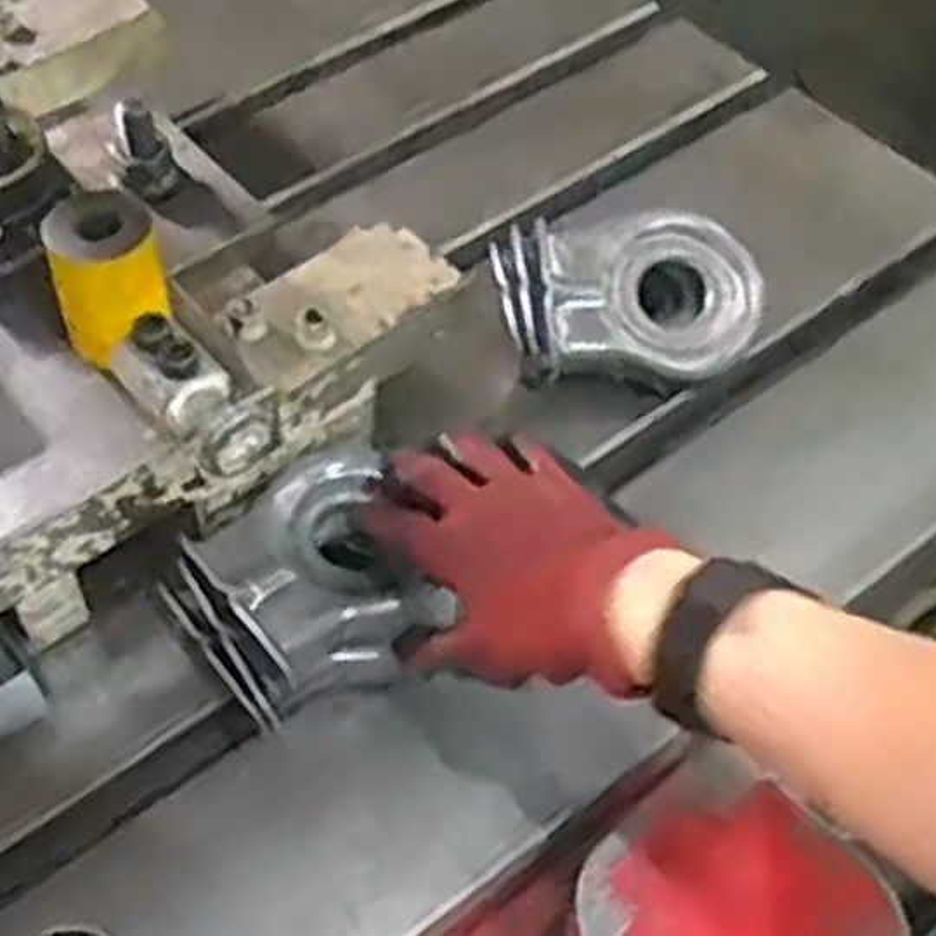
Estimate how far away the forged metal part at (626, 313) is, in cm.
70.0
